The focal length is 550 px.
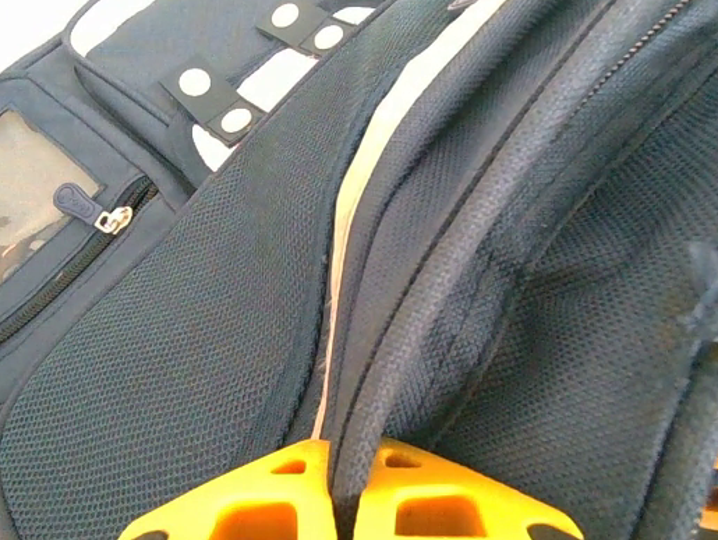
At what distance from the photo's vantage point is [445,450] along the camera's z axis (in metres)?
0.090

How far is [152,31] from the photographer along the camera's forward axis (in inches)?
11.07

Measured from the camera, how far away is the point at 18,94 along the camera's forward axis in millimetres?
263

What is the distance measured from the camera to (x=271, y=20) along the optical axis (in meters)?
0.291

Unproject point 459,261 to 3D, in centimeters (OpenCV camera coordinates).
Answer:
(1.3, -0.1, 7.1)

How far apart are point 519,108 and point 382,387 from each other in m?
0.040

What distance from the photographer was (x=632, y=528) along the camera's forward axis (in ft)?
0.243

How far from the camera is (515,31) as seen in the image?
0.268ft

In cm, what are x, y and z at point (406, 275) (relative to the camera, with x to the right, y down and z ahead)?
(0.6, 0.1, 7.2)

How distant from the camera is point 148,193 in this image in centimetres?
24.9

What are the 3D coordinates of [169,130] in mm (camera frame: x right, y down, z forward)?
(-93, -68, 261)

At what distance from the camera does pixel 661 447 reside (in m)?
0.074

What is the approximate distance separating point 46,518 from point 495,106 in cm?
12.6

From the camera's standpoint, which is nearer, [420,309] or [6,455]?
[420,309]

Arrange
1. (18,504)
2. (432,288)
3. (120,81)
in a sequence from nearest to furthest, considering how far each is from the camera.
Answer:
(432,288)
(18,504)
(120,81)

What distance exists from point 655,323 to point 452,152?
0.128 ft

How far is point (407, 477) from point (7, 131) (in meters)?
0.274

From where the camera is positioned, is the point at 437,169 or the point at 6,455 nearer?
the point at 437,169

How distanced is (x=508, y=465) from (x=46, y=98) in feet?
0.918

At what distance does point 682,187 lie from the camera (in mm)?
88

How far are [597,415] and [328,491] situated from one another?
0.132ft

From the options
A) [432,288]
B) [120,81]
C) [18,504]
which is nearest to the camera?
[432,288]

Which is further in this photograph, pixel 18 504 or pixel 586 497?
pixel 18 504
